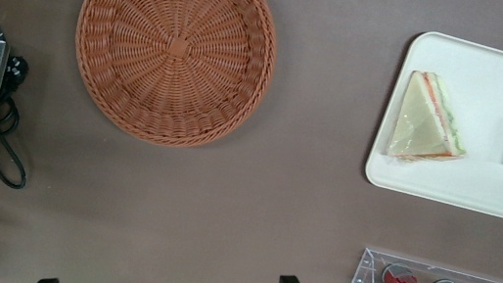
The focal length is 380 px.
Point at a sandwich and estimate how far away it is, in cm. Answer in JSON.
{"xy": [424, 117], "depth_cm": 62.5}
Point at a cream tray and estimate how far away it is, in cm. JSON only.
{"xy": [496, 184], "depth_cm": 65.4}
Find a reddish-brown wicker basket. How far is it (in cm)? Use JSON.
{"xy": [175, 43], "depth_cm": 58.8}
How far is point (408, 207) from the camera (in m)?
0.67
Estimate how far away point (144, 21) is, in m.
0.58
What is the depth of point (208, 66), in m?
0.60
